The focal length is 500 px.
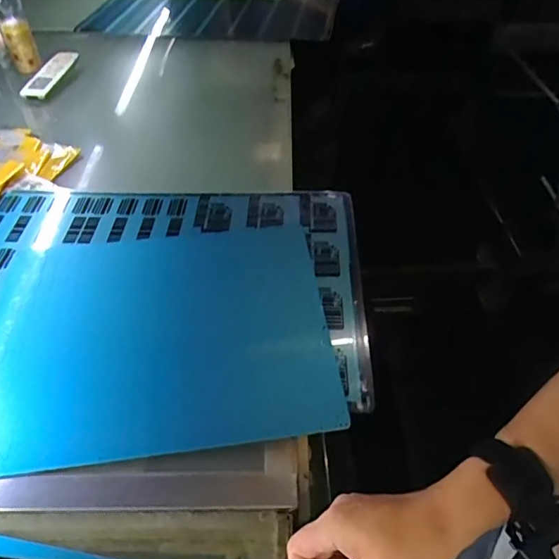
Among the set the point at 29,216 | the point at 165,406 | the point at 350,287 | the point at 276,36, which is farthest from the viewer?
the point at 276,36

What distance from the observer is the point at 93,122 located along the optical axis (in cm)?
117.2

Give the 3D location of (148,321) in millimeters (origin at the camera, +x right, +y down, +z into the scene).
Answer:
(-146, 47, 565)

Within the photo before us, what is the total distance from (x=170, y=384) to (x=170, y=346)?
47mm

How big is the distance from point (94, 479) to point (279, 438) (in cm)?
16.5

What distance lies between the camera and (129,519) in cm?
42.0

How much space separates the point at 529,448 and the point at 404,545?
114 millimetres

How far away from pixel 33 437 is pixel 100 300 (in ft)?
0.560

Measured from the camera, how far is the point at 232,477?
44.5cm

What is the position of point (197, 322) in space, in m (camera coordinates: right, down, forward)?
(-0.091, 0.048, 0.559)

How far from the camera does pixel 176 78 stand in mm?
1119

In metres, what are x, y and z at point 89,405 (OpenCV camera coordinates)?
(-0.187, 0.124, 0.499)

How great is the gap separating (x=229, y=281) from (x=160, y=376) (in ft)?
0.450

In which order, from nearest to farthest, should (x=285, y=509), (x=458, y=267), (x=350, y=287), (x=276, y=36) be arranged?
(x=285, y=509) → (x=350, y=287) → (x=276, y=36) → (x=458, y=267)

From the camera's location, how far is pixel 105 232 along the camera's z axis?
66.4cm

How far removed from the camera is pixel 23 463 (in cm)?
45.5

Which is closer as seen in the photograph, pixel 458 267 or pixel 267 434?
pixel 267 434

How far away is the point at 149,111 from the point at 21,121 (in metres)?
0.277

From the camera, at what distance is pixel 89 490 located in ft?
1.428

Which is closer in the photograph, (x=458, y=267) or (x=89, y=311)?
(x=89, y=311)

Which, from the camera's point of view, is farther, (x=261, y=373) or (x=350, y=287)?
(x=350, y=287)

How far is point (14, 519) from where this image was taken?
16.46 inches

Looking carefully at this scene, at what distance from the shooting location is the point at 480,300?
1.340 meters
